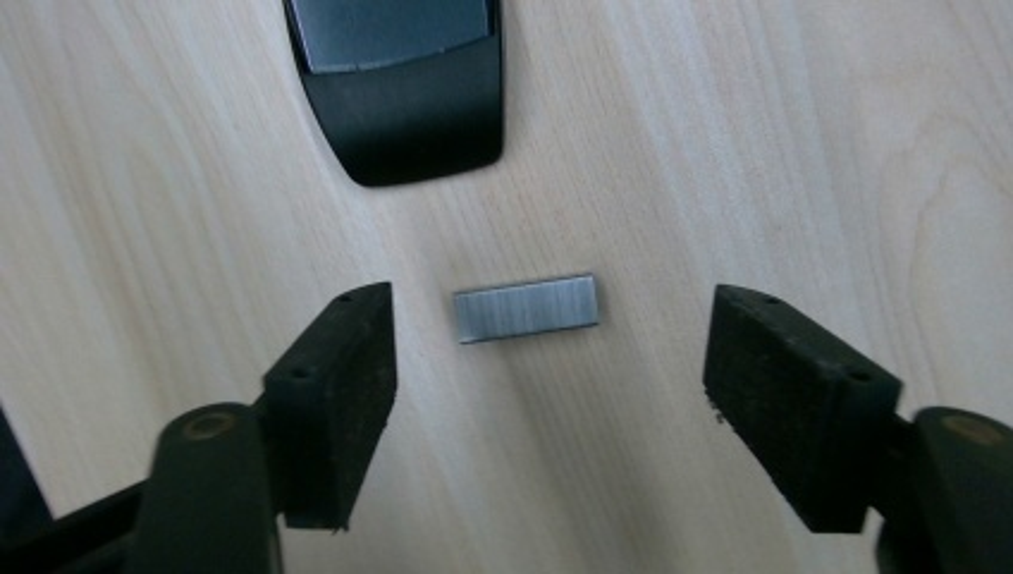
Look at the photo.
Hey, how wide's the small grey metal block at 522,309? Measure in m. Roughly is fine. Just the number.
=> 0.01
